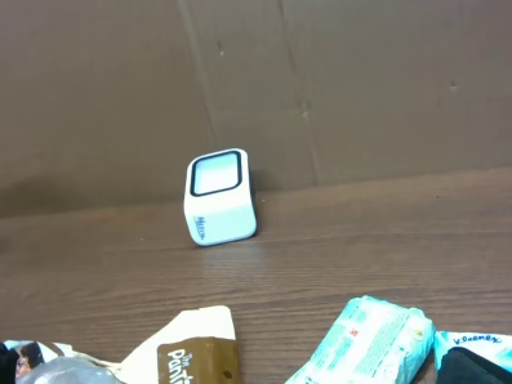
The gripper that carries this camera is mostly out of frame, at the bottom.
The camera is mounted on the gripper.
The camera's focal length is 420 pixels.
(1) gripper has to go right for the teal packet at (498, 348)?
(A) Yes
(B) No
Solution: A
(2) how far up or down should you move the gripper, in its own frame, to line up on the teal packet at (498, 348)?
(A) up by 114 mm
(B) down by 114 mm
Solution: B
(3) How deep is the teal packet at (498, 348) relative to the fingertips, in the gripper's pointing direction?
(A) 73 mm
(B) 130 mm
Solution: B
